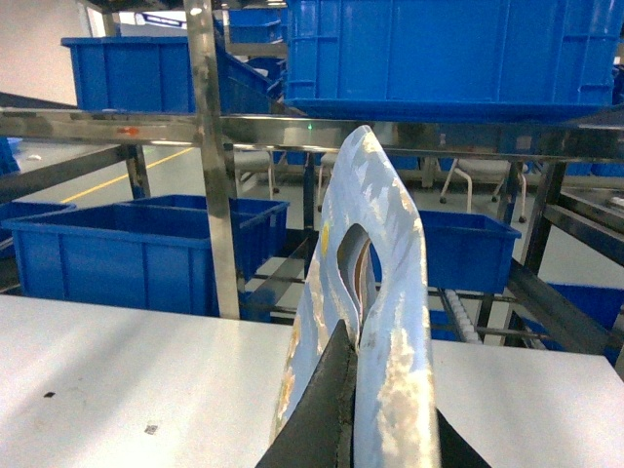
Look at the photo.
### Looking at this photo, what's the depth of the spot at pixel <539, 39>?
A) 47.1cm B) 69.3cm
A

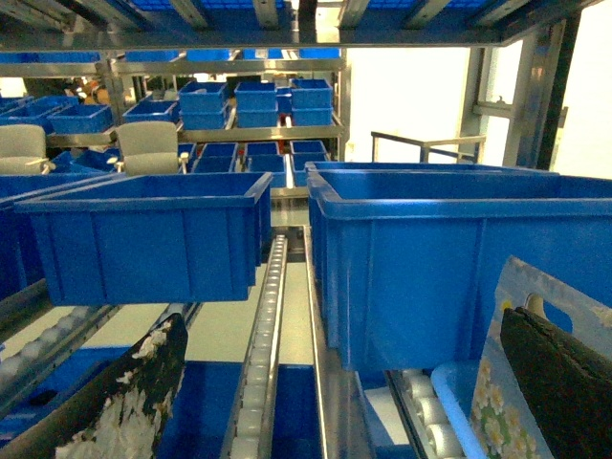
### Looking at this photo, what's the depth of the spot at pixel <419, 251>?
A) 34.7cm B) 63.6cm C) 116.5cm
A

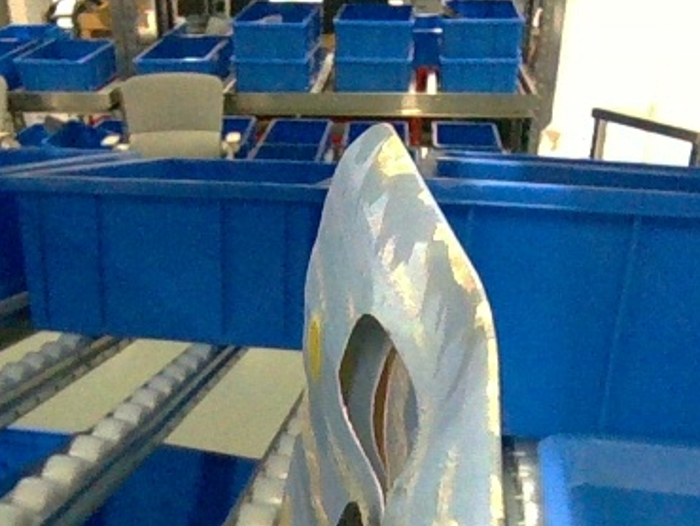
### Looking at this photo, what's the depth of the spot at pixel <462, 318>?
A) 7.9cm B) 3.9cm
A

